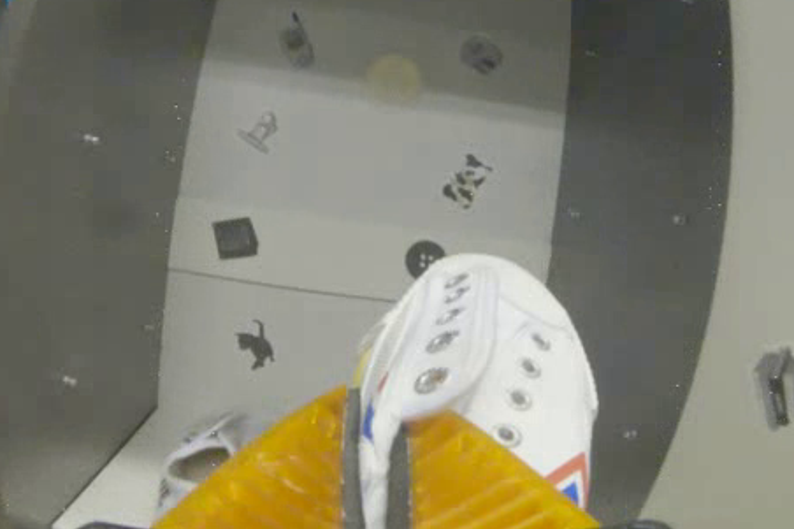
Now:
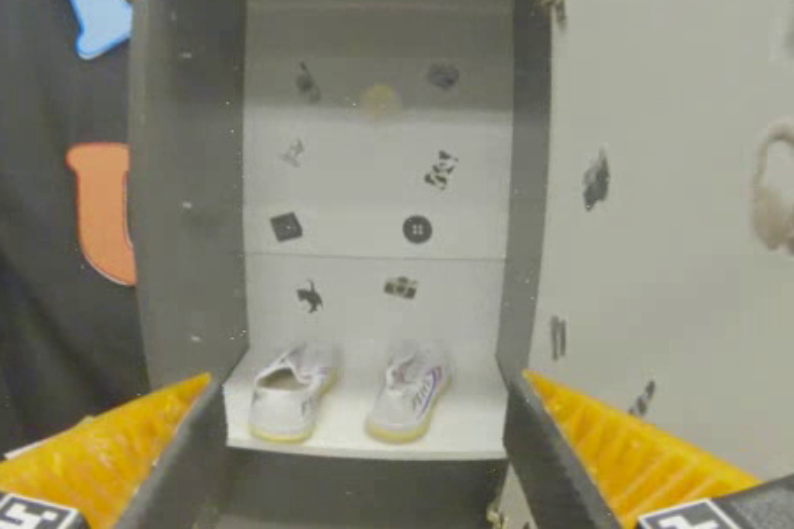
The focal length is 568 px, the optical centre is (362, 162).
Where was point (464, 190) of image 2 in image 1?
[495, 212]
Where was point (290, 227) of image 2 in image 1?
[241, 239]
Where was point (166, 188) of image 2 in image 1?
[63, 96]
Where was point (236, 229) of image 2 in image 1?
[161, 230]
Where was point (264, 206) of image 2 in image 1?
[207, 203]
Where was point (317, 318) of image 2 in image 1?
[261, 378]
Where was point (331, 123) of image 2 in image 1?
[322, 94]
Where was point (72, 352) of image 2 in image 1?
out of view
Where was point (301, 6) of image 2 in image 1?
out of view
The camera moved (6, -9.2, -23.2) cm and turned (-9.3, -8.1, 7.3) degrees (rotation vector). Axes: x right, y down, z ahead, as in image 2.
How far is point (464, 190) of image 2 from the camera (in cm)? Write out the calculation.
Same point in image 1: (495, 212)
Lens distortion: too large to triangulate
Estimated depth ≈ 71.0 cm
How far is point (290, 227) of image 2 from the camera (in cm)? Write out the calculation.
Same point in image 1: (241, 239)
Lens distortion: too large to triangulate
Estimated depth ≈ 72.8 cm
